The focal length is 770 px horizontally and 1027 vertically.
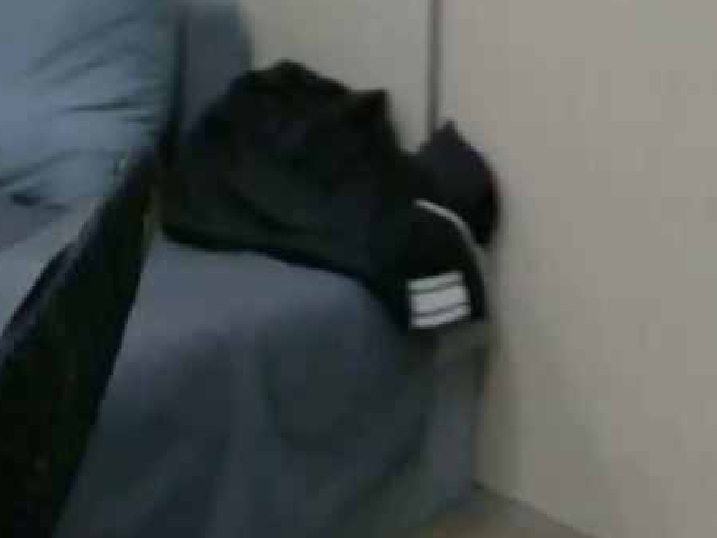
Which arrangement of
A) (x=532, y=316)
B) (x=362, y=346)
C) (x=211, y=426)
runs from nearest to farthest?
(x=211, y=426)
(x=362, y=346)
(x=532, y=316)

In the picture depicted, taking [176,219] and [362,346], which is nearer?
[362,346]

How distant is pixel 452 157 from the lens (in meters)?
1.09

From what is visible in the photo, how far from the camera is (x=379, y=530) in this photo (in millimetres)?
1014

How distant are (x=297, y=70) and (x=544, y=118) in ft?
1.47

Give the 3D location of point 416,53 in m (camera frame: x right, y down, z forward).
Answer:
(0.091, -0.249, 1.177)

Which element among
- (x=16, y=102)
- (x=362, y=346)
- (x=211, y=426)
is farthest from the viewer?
(x=16, y=102)

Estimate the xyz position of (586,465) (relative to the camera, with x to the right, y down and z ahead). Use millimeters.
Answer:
(311, 201, 1041)

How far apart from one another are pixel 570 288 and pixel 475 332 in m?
0.14

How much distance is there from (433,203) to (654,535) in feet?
1.44

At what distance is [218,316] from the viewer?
2.569 feet

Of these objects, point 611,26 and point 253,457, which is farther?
point 611,26

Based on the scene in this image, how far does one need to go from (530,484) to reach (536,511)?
1.15 inches

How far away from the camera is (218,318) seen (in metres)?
0.78

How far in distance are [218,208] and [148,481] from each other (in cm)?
42.4

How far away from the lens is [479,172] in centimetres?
107.7

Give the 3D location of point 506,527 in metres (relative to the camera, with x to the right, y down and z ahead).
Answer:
(0.206, 0.266, 1.067)

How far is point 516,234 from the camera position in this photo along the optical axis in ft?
3.55

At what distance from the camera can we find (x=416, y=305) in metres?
0.94

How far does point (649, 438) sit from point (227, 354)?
1.802ft

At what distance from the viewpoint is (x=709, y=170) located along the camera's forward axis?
87.9cm

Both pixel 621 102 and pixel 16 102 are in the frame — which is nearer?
pixel 621 102

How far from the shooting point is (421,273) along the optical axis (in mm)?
967
